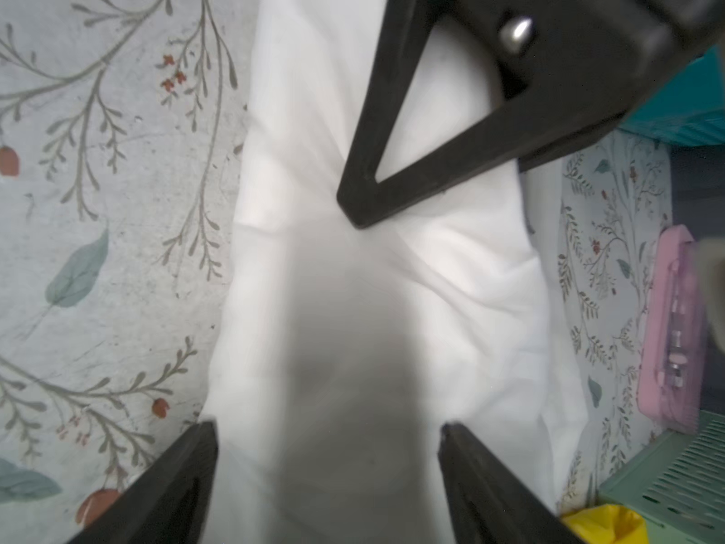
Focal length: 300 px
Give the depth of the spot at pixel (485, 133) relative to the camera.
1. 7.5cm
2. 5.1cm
1

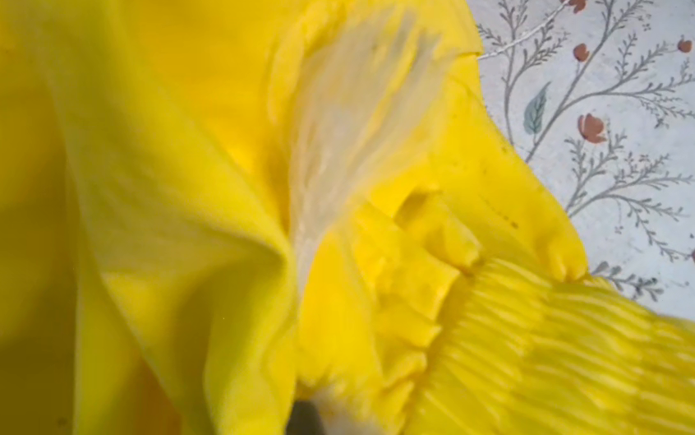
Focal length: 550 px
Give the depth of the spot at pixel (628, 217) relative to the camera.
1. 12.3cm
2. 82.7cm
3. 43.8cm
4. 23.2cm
4

